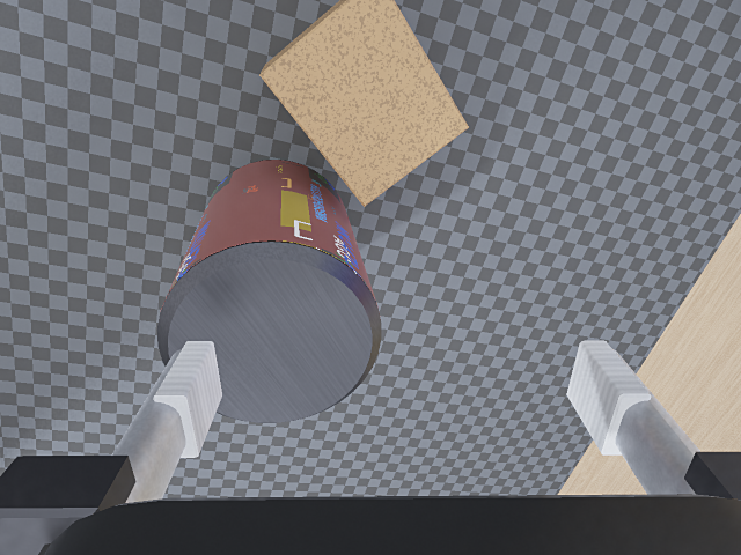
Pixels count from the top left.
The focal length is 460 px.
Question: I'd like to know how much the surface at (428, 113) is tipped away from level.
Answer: 0°

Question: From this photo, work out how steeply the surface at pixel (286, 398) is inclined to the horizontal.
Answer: 0°

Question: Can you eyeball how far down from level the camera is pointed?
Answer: 60°

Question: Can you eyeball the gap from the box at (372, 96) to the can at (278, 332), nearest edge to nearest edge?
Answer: 1.1 cm

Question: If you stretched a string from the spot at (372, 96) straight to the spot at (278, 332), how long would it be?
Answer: 9.2 cm

